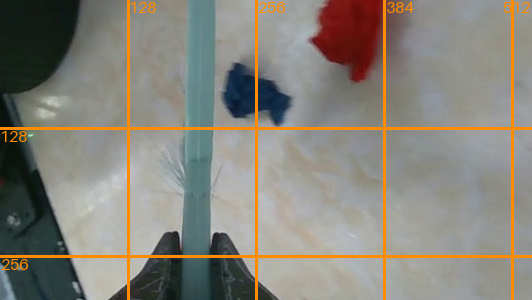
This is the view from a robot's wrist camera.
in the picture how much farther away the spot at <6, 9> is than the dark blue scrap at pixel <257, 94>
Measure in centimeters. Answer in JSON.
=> {"result_cm": 5.1}
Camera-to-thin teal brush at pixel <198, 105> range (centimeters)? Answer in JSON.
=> {"result_cm": 15.6}
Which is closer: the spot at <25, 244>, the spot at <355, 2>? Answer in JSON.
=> {"result": "spot at <355, 2>"}
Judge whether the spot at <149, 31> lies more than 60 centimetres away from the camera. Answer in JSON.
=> {"result": false}
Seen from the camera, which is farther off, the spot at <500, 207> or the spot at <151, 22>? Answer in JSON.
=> {"result": "spot at <151, 22>"}
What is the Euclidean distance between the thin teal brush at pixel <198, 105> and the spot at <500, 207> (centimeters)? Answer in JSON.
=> {"result_cm": 17.9}
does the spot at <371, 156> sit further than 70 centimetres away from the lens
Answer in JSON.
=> {"result": false}
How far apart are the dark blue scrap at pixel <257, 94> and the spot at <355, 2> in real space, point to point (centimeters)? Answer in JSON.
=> {"result_cm": 8.3}
